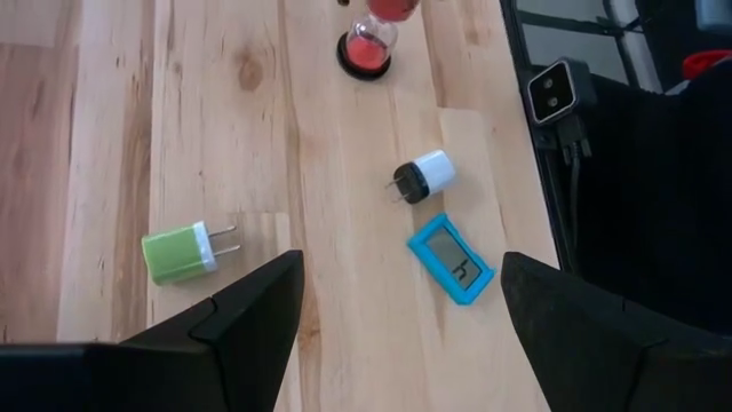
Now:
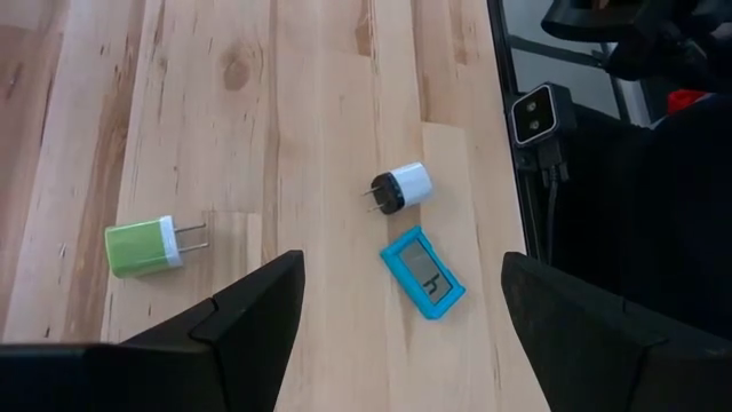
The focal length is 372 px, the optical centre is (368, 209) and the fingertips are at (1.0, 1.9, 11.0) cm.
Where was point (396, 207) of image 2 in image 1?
[420, 196]
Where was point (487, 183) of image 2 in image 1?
[508, 165]
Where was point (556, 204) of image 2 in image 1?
[579, 181]
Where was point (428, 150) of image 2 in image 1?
[446, 136]
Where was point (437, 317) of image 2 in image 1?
[469, 302]
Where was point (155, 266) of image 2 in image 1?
[192, 272]
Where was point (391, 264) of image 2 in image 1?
[419, 253]
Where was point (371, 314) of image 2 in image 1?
[403, 303]
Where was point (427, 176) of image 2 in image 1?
[449, 163]
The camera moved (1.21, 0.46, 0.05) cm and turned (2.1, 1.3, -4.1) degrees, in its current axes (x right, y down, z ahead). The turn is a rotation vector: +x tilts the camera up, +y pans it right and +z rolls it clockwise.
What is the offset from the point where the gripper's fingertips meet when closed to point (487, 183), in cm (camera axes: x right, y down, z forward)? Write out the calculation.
Match in image 1: (508, 165)
Lens distortion: small
Corrected for the turn = (508, 165) rotated by (-2.1, -1.3, 4.1) degrees = (500, 189)
Shift in x = 500 - 487 = 13 px
Pixels from centre = 500 - 368 = 132 px
Depth = (focal length * move right - pixels from centre * move ahead) / shift = (372 * 1.21 - 132 * 0.05) / 13 = (450.12 - 6.6) / 13 = 443.52 / 13 = 34.1 cm
Right of the camera = (x - centre x) * depth / focal length = (487 - 368) * 34.1 / 372 = 10.9 cm
Down from the camera = (y - centre y) * depth / focal length = (183 - 209) * 34.1 / 372 = -2.4 cm
Offset = (right, down, depth) - fingertips = (10.9, -2.4, 34.1) - (1.0, 1.9, 11.0) = (9.9, -4.3, 23.1) cm
Between the fingers? no
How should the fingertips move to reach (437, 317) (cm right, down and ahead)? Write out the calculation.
Match in image 1: (469, 302)
Lens distortion: small
Corrected for the turn = (469, 302) rotated by (-2.1, -1.3, 4.1) degrees = (454, 323)
Shift in x = 454 - 437 = 17 px
Pixels from centre = 454 - 368 = 86 px
Depth = (focal length * move right - pixels from centre * move ahead) / shift = (372 * 1.21 - 86 * 0.05) / 17 = (450.12 - 4.3) / 17 = 445.82 / 17 = 26.2 cm
Right of the camera = (x - centre x) * depth / focal length = (437 - 368) * 26.2 / 372 = 4.9 cm
Down from the camera = (y - centre y) * depth / focal length = (317 - 209) * 26.2 / 372 = 7.6 cm
Offset = (right, down, depth) - fingertips = (4.9, 7.6, 26.2) - (1.0, 1.9, 11.0) = (3.9, 5.7, 15.2) cm
Between the fingers? no
